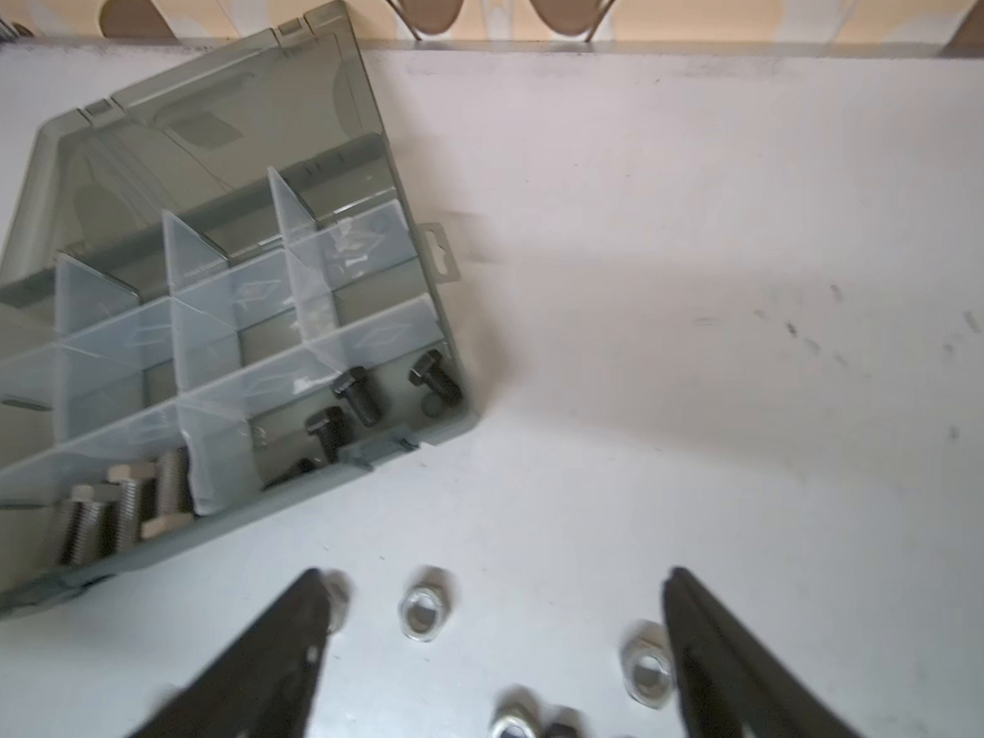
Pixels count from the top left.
Is the gripper going to be short of the black screw at (x=351, y=387) even after moving 7 cm in the direction it points?
=> Yes.
For alignment with the silver nut at (x=426, y=606), how should the TCP move across and up or down in its own frame? I need it in centimeters. Positive means left and down.
=> +3.9, +13.8
Is the gripper currently to the right of the short matt black hex-head bolt at (x=326, y=423), so that it must move left?
=> Yes.
How far left or right should I steer the arm to line up with the black screw at (x=351, y=387)? I need it in centimeters. Count left as positive.
=> +9.1
If the gripper moves 15 cm in the direction it points, is it still short of the silver nut at (x=426, y=606), or not?
=> No.
What is the projected distance from the fingertips to the short matt black hex-head bolt at (x=326, y=423) along the approach direction? I need it in centimeters.
=> 15.1
